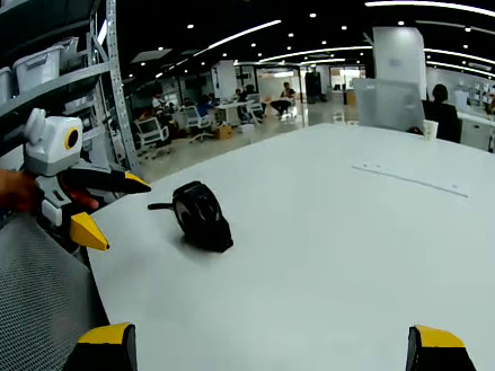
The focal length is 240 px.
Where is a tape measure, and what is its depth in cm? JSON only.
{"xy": [201, 215], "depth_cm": 30.3}
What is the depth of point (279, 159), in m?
0.65
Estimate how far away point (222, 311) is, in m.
0.23
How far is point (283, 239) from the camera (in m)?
0.33
